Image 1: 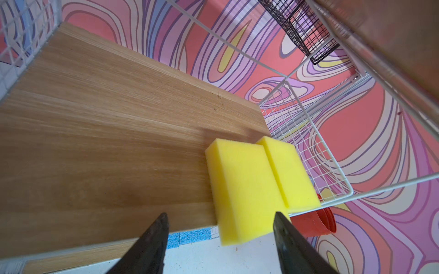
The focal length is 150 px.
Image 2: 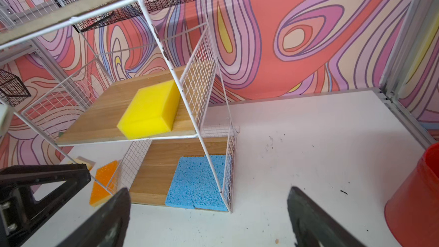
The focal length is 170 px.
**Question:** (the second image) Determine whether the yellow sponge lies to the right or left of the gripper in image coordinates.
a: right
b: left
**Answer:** b

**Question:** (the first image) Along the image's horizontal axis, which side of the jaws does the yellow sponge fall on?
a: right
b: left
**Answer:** a

